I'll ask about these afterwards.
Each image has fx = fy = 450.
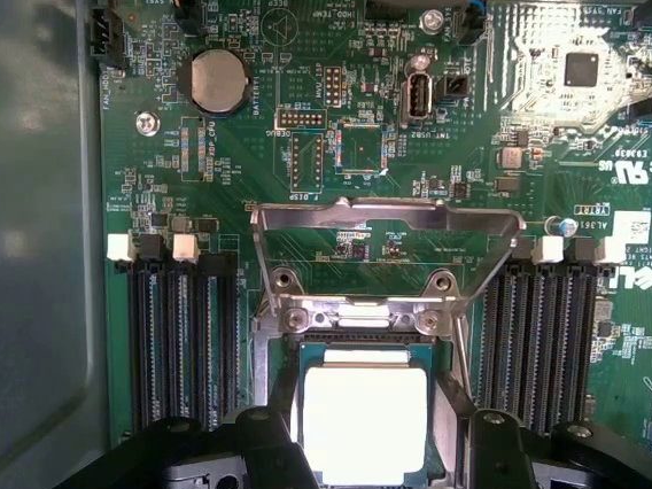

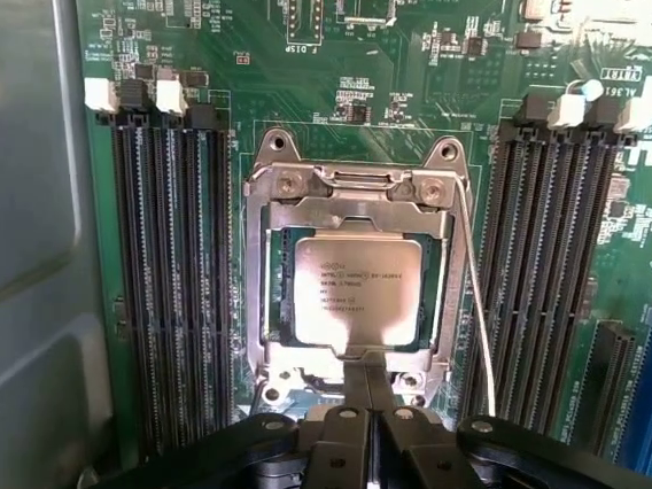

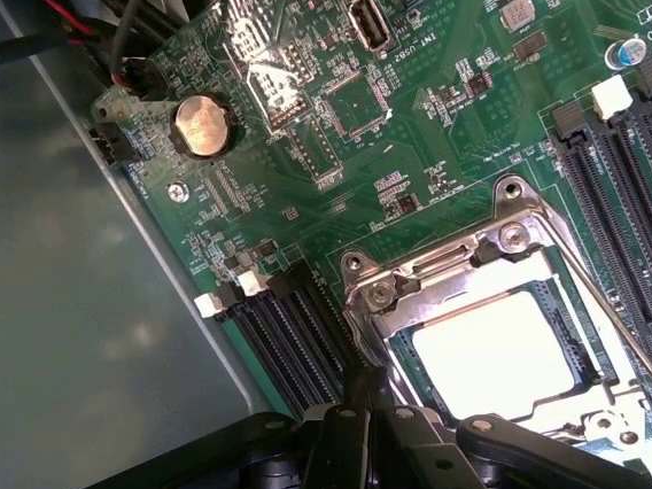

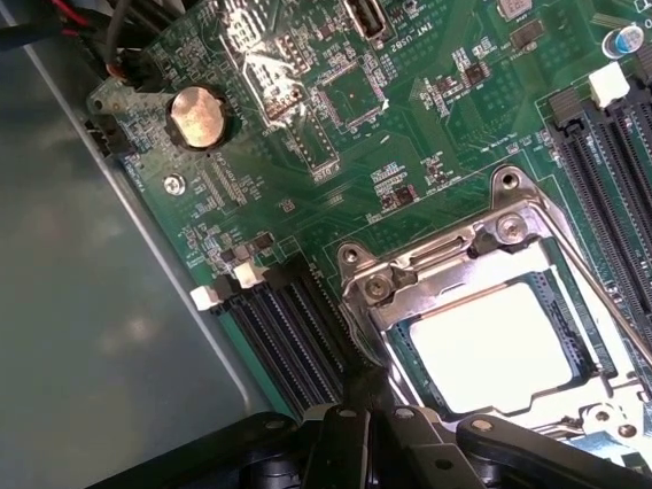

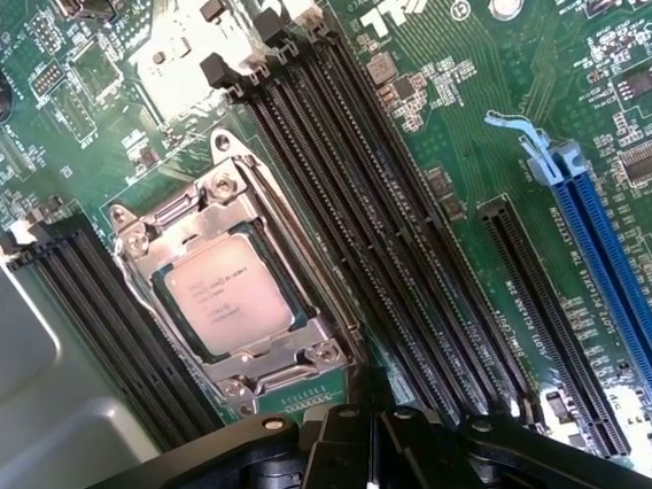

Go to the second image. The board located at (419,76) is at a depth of 14.2 cm.
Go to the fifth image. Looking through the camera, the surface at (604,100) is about 11.8 cm away.
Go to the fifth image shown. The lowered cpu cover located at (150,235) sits 16.8 cm from the camera.
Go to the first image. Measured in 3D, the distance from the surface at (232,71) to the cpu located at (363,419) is 12.1 cm.
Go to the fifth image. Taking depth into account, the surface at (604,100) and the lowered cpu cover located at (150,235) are 15.1 cm apart.
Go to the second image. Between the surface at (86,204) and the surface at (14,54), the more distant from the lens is the surface at (86,204).
